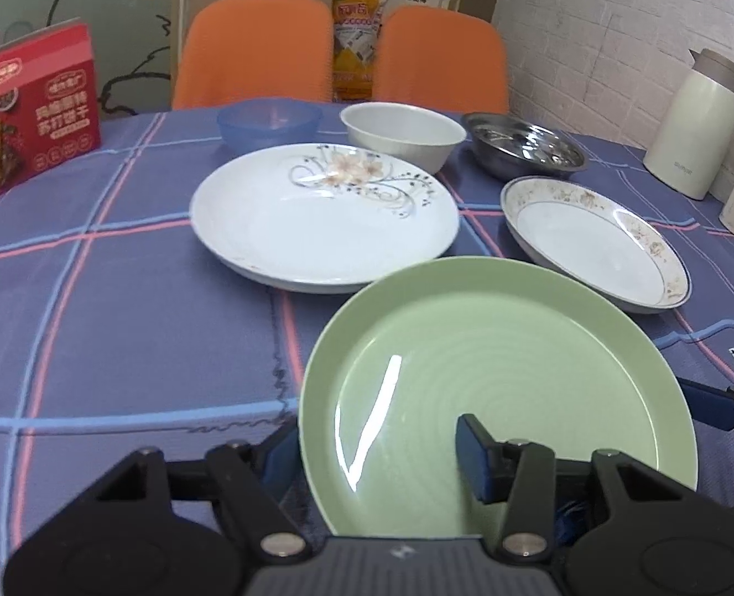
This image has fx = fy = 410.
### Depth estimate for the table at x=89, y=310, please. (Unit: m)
Roughly 0.21 meters.

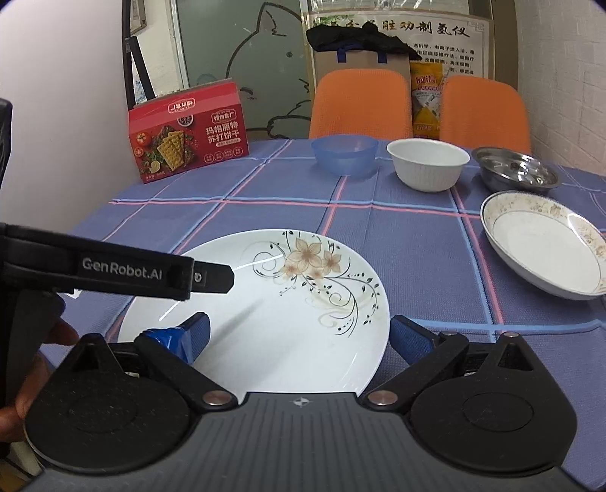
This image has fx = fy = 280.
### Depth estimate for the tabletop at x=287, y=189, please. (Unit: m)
Roughly 0.39 meters.

